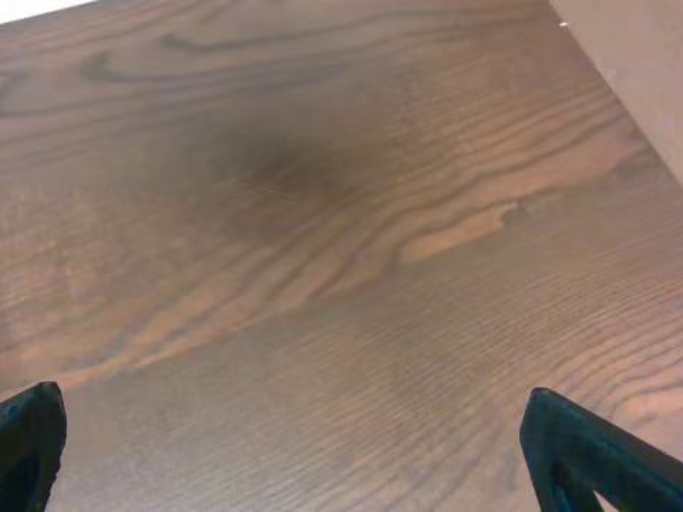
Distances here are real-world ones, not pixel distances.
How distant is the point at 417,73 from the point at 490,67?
0.076m

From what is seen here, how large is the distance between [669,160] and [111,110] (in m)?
0.525

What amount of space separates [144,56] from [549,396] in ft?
1.489

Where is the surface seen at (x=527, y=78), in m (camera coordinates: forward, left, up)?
(0.476, -0.182, 0.176)

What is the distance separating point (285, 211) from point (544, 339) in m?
0.235

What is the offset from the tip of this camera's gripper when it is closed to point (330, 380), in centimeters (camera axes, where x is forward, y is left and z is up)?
(25.7, -0.1, -6.0)

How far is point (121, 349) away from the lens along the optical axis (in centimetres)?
33.4

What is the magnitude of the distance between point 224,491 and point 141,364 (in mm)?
109

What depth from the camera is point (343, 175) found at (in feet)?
1.345

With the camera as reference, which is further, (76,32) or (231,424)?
(76,32)

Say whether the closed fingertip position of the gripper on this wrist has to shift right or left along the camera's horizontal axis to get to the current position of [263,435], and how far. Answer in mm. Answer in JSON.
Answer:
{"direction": "left", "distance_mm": 47}

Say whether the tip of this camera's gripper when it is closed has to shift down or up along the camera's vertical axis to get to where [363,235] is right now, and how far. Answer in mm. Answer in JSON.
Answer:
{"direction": "up", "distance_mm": 52}

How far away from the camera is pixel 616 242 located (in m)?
0.429

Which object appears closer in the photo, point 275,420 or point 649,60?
point 275,420

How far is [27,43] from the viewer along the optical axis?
405mm

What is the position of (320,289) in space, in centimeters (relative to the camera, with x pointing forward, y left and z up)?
(37.3, 1.8, -2.7)

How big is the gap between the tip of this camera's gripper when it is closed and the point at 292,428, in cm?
26.0

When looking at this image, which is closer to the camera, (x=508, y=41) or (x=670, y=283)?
(x=670, y=283)

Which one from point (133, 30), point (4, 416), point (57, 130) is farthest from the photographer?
point (133, 30)

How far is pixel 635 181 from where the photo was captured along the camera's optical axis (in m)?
0.453

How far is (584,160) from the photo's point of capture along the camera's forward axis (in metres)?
0.453

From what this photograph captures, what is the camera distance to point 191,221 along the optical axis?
1.229 feet

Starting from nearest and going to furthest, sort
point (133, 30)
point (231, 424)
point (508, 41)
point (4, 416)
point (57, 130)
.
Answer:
point (4, 416) < point (231, 424) < point (57, 130) < point (133, 30) < point (508, 41)

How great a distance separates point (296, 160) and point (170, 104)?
0.128 metres

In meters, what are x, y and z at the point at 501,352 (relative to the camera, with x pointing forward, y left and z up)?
(0.380, -0.125, -0.076)

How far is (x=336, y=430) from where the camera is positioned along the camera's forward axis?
0.341 m

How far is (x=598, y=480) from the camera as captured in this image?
0.078m
